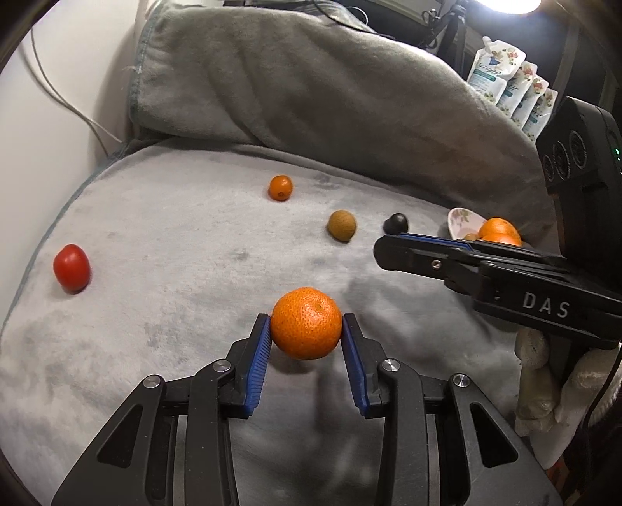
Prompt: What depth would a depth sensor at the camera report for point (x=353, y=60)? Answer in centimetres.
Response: 18.7 centimeters

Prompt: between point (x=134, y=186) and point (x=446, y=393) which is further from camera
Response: Point (x=134, y=186)

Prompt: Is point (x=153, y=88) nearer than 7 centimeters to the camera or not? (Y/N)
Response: N

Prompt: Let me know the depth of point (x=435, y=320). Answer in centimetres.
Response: 18.1 centimeters

